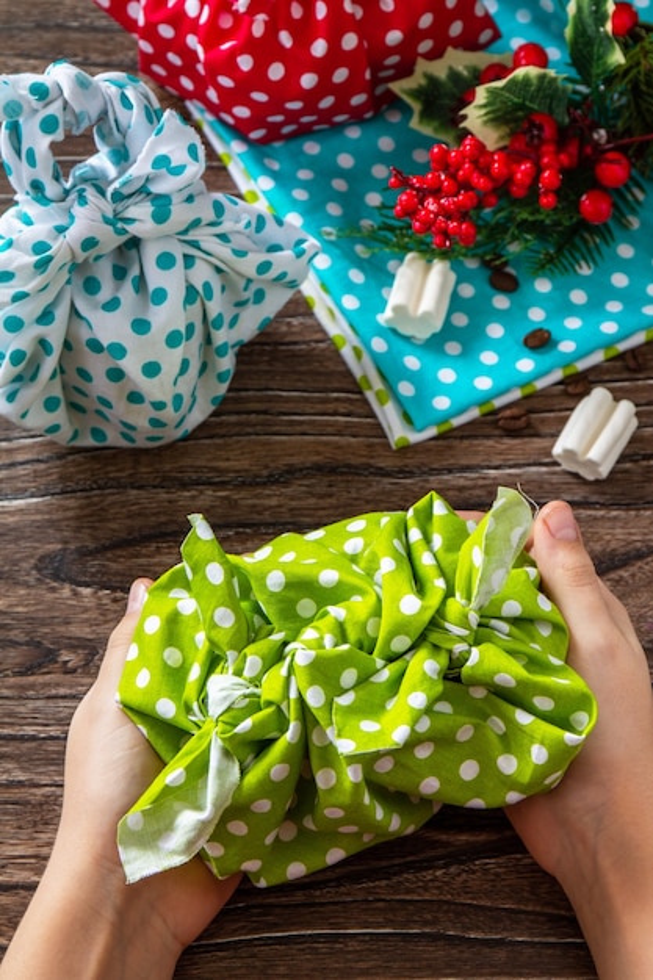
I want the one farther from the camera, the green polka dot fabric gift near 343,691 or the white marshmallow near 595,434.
The white marshmallow, it's more distant.
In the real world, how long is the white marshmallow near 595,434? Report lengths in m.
It measures roughly 0.041 metres.
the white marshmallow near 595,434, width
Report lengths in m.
Close to 0.028 metres.
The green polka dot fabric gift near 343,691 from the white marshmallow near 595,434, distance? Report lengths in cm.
21.5 centimetres
